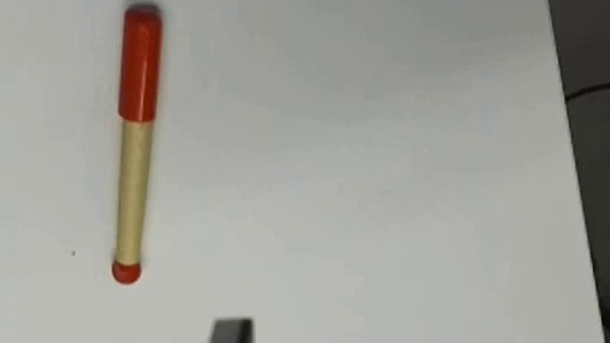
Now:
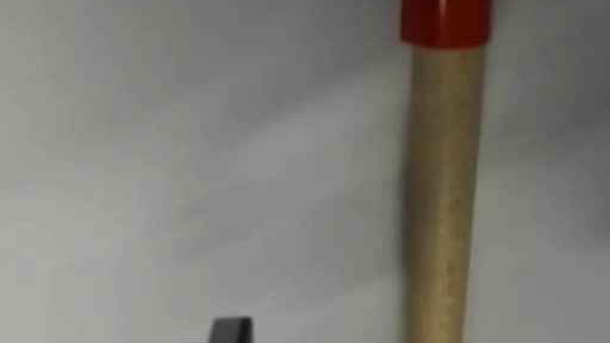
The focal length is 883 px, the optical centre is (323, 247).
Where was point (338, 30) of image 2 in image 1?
[92, 105]
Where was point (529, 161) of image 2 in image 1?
[175, 169]
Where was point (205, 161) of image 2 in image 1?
[28, 153]
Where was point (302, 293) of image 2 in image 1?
[68, 217]
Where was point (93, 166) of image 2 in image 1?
out of view
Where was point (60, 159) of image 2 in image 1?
out of view
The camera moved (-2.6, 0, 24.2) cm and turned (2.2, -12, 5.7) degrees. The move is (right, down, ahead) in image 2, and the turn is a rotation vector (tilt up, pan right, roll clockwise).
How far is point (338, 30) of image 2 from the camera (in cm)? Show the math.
Match in image 1: (92, 105)
Lens distortion: small
With the camera's turn undone = (92, 105) rotated by (-2.2, 12, -5.7) degrees = (272, 157)
Disparity in y = 157 - 30 = 127 px
Pixels from centre = 157 - 247 = -90 px
Depth = (focal length × move down - pixels from centre × move ahead) / disparity = (883 × 0 - (-90) × 24.2) / 127 = (0 - (-2178)) / 127 = 2178 / 127 = 17.1 cm
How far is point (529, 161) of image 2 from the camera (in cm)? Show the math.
Match in image 1: (175, 169)
Lens distortion: small
With the camera's turn undone = (175, 169) rotated by (-2.2, 12, -5.7) degrees = (356, 210)
Disparity in x = 356 - 529 = -173 px
Pixels from centre = 356 - 323 = 33 px
Depth = (focal length × move right - pixels from centre × move ahead) / disparity = (883 × (-2.6) - 33 × 24.2) / (-173) = (-2295.8 - 798.6) / (-173) = -3094.4 / (-173) = 17.9 cm
